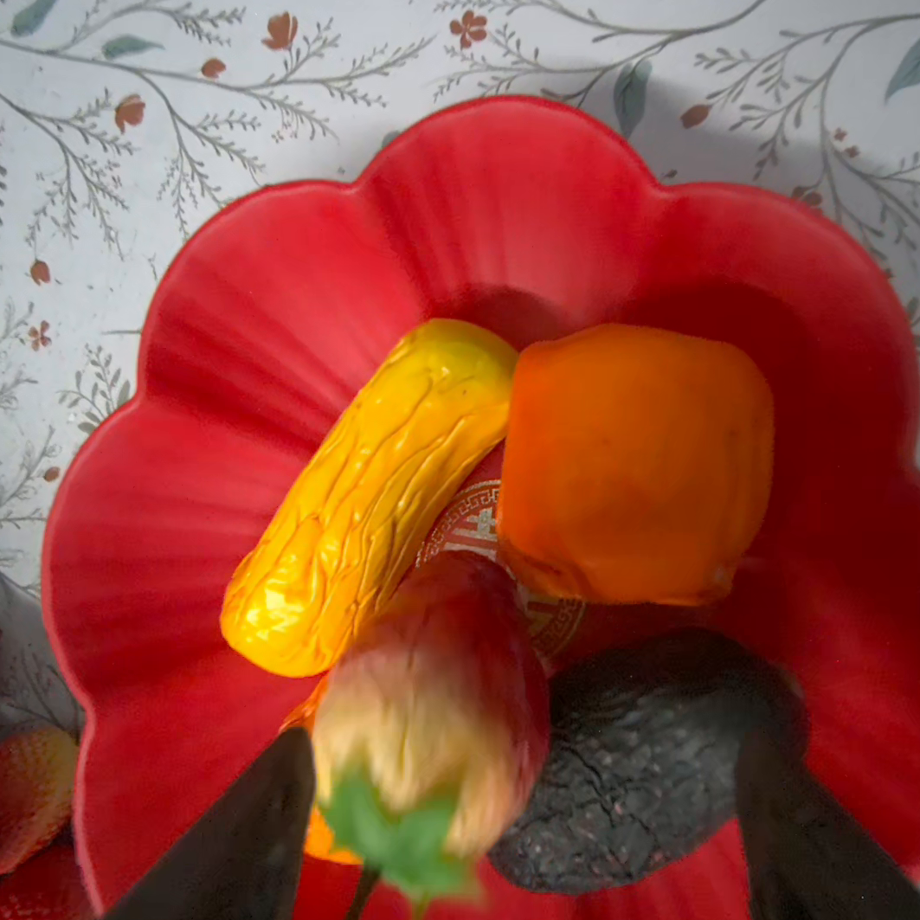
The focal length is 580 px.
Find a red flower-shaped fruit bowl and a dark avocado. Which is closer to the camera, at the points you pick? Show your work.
Red flower-shaped fruit bowl: at (508, 222), depth ≈ 17.6 cm
Dark avocado: at (658, 706), depth ≈ 13.7 cm
Comparison: 13.7 < 17.6
Closer: dark avocado
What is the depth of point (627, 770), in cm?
13.6
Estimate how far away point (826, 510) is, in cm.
15.2
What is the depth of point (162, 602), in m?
0.187
